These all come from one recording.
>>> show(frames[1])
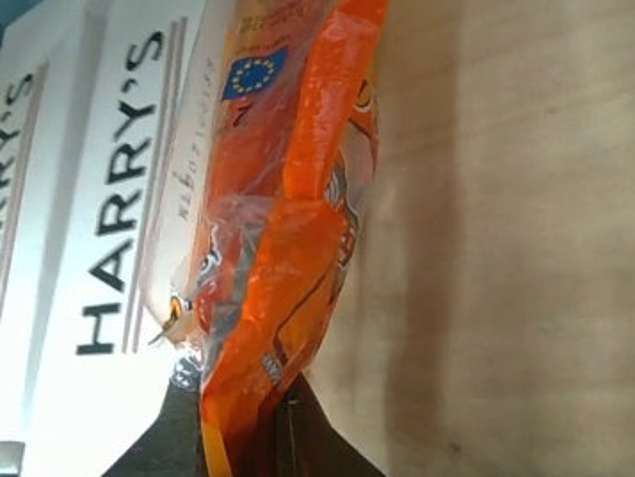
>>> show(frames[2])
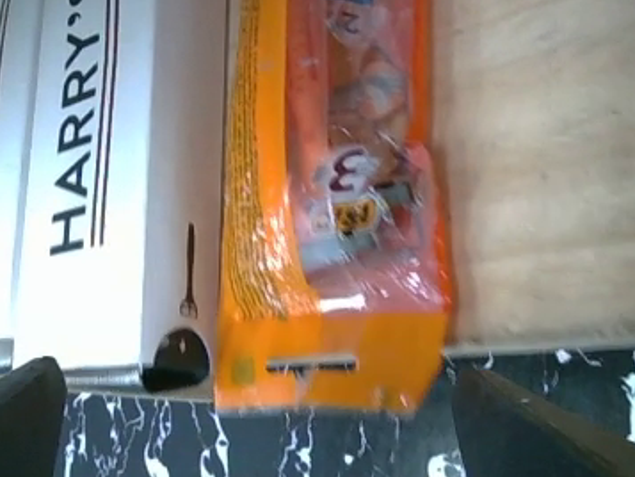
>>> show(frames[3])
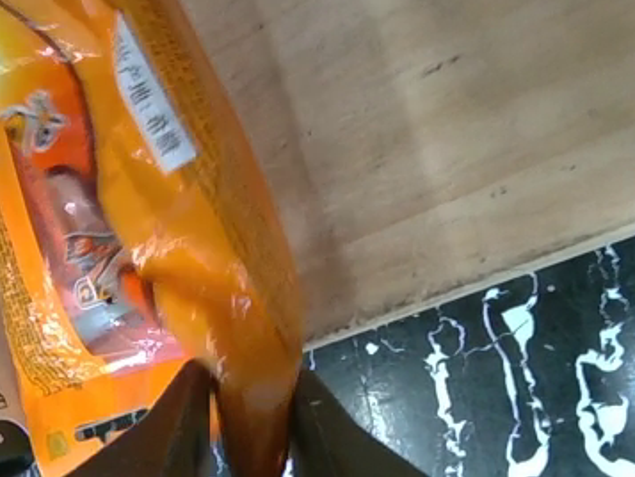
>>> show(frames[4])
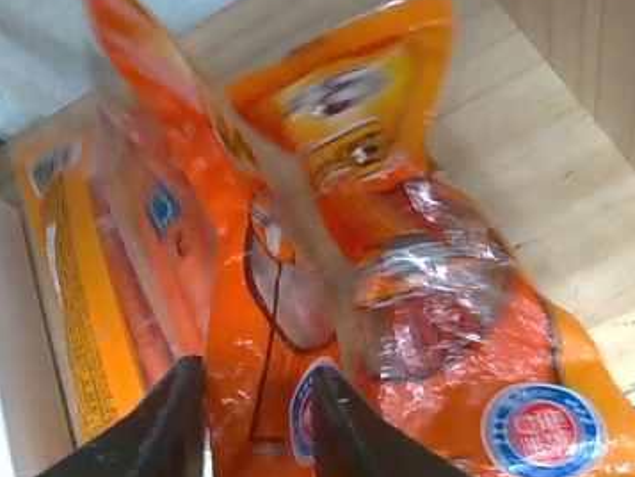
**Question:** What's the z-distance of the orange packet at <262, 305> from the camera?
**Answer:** Approx. 145 mm

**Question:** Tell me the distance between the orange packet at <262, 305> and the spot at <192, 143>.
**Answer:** Approx. 46 mm

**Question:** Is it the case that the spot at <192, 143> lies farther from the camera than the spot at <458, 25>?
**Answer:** No

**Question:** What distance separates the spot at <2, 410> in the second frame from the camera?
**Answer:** Approx. 111 mm

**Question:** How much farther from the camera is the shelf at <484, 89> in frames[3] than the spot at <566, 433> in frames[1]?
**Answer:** 26 mm

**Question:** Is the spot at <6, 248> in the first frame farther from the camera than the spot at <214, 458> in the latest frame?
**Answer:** Yes

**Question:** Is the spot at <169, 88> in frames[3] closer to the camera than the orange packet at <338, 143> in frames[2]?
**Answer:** Yes

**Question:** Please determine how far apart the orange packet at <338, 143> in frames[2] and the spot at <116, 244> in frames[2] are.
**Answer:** Approx. 69 mm

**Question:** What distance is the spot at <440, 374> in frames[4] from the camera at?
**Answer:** Approx. 162 mm

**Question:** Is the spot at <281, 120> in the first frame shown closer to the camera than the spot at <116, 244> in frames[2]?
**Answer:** Yes

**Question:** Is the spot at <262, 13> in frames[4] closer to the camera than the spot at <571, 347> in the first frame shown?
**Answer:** No

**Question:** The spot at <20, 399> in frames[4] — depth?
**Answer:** Approx. 200 mm

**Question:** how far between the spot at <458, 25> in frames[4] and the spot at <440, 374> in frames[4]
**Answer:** Approx. 131 mm

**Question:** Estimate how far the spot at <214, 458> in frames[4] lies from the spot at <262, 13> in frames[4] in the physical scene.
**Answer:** Approx. 193 mm

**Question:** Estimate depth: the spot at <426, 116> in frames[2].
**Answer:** Approx. 185 mm

